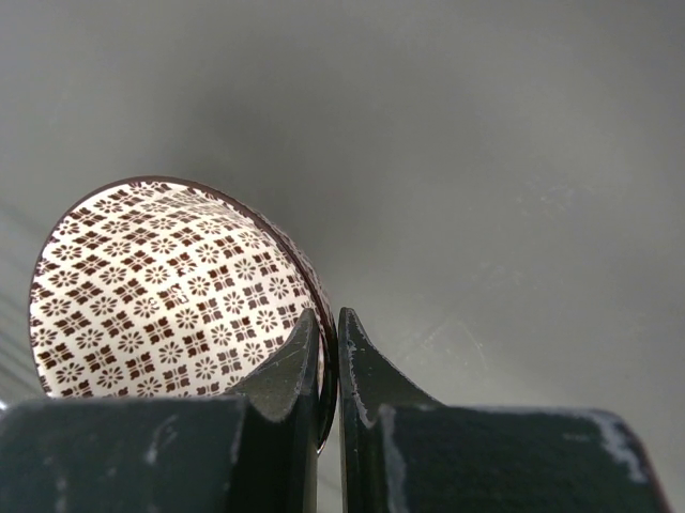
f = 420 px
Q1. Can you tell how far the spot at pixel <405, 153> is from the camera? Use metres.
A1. Approximately 0.189 m

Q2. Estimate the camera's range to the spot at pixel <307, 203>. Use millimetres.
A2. Approximately 201 mm

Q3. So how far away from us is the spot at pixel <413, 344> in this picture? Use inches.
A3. Approximately 8.2 in

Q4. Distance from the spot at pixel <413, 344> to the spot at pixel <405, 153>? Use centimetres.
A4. Approximately 9.3 cm

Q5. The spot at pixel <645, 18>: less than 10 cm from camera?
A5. Nope

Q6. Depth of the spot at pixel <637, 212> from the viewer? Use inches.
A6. Approximately 7.0 in

